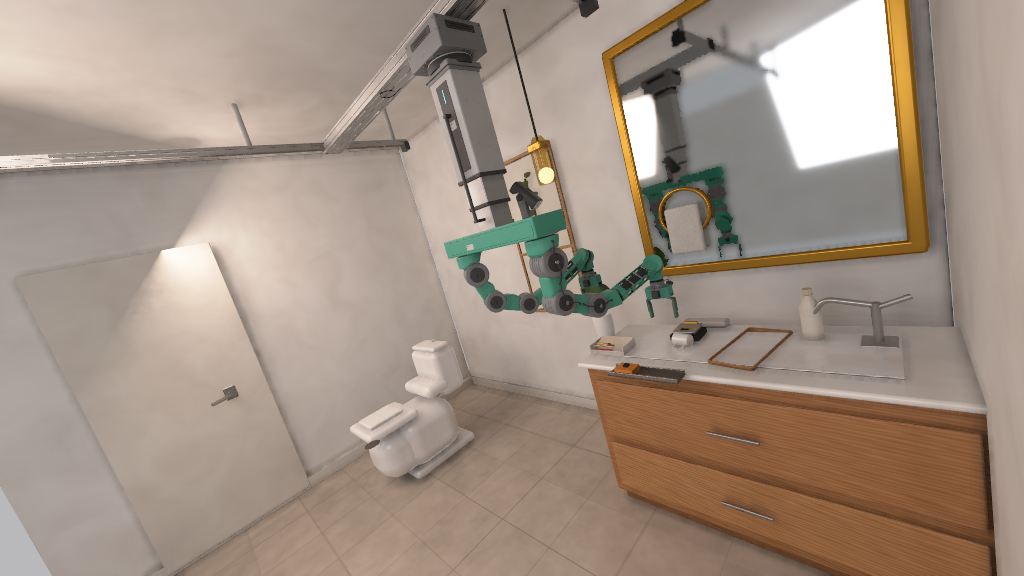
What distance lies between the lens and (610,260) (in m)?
2.447

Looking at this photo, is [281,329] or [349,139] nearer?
[349,139]

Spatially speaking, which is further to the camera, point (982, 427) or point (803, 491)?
point (803, 491)

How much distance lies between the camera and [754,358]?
1457 millimetres

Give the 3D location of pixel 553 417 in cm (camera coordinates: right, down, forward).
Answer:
(34.6, 107.9, 301.4)

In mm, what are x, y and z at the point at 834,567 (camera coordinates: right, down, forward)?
(1197, 1038, 1343)

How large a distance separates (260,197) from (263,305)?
87.5 cm

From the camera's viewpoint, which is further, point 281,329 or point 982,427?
point 281,329

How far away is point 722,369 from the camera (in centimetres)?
145.8

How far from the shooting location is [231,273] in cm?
277.1

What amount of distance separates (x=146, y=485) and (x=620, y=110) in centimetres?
378.6

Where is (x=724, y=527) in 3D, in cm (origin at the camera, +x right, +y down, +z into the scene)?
(95.1, 107.1, 161.8)

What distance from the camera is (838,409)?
1180mm

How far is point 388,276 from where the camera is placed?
3612 mm

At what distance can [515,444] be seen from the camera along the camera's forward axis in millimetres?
2792

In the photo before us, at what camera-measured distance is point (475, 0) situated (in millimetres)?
1282

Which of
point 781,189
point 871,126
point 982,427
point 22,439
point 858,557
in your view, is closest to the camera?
point 982,427

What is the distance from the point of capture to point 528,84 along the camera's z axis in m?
2.463

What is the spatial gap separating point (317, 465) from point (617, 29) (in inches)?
150.96

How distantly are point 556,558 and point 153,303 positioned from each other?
297.5cm

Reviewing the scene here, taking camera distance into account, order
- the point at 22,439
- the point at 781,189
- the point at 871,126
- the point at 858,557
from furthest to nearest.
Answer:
the point at 22,439, the point at 781,189, the point at 871,126, the point at 858,557

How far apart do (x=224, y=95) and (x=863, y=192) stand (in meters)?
3.114

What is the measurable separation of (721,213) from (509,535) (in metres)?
2.066
